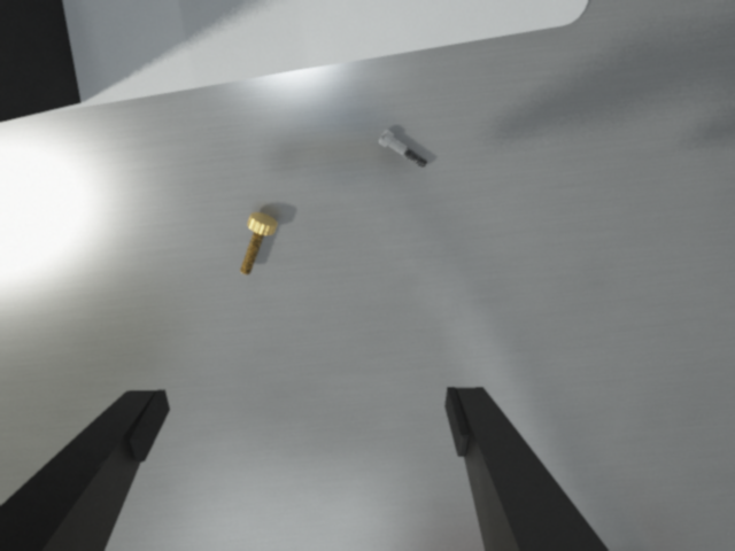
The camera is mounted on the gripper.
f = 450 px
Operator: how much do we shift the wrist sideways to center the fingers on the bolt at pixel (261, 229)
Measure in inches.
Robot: Roughly 1.1 in to the left.
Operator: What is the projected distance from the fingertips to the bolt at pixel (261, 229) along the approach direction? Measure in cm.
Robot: 9.4 cm from the fingertips.
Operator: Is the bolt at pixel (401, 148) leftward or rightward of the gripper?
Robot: Right.
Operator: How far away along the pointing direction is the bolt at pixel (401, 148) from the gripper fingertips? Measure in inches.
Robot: Roughly 3.9 in ahead of the tips.
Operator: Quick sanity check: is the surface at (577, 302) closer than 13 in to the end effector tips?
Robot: Yes
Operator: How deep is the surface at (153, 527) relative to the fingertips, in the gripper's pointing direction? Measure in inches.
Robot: 4.2 in forward.
